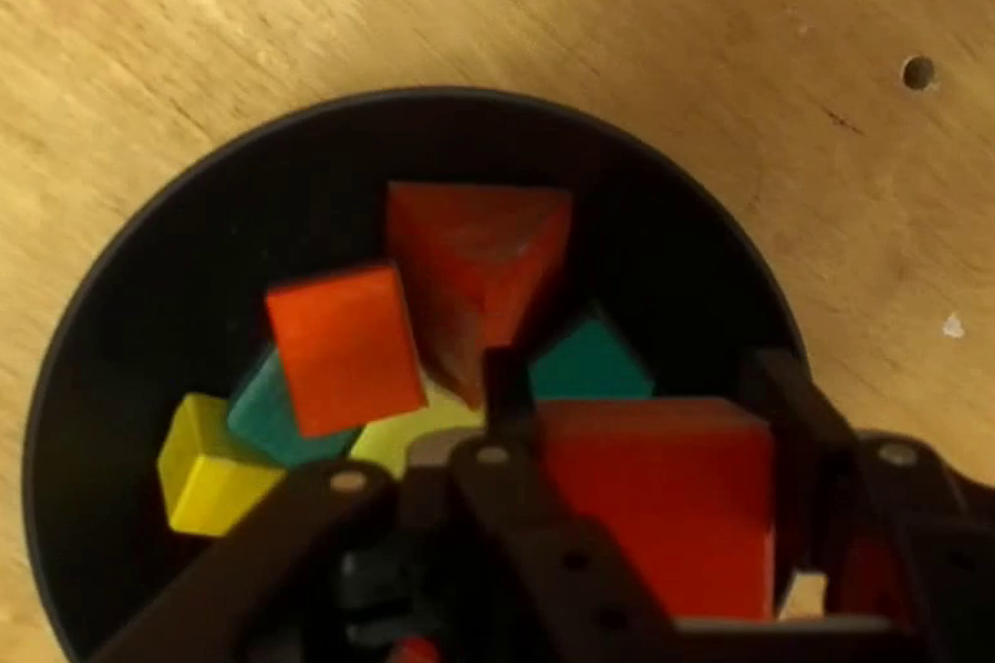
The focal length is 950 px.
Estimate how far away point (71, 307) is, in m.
0.183
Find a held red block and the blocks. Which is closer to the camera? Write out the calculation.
Held red block: at (665, 509), depth ≈ 15.1 cm
Blocks: at (345, 352), depth ≈ 20.3 cm
Depths: 15.1 < 20.3
Closer: held red block
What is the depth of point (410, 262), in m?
0.230
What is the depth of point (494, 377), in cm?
15.2
